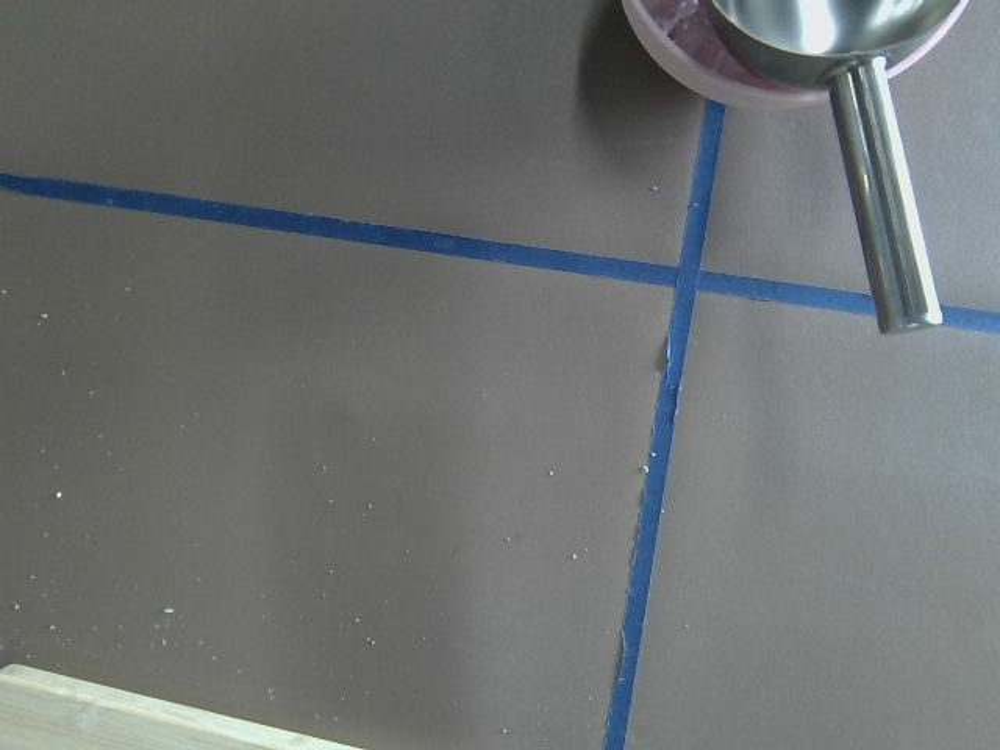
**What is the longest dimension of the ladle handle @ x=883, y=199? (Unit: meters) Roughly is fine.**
~0.10 m

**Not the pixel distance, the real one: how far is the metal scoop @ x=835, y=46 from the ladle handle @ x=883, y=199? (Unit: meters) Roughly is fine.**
~0.06 m

